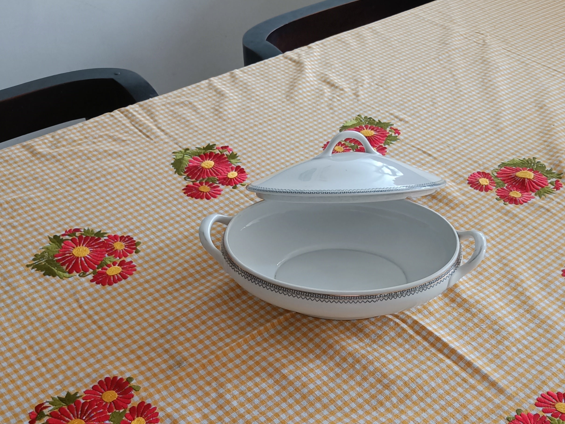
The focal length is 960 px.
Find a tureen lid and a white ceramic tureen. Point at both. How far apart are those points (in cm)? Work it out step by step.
Tureen lid: pixel (347, 178), depth ≈ 95.9 cm
White ceramic tureen: pixel (342, 236), depth ≈ 108.2 cm
Gap across the image ≈ 4.3 cm
Depth gap = 108.2 - 95.9 = 12.3 cm
Straight-line distance = √(gap across the image² + depth gap²) = √(4.3² + 12.3²) = 13.0 cm
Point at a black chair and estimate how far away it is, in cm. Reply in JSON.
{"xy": [333, 19], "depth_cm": 182.8}
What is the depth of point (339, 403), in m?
0.93
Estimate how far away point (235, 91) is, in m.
1.43
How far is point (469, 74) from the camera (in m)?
1.49
